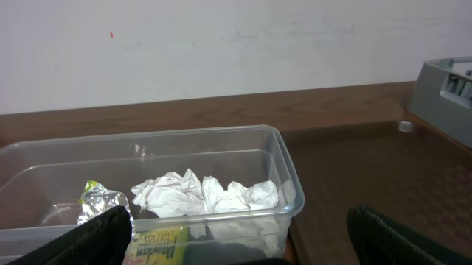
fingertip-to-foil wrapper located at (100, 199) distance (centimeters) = 24.3
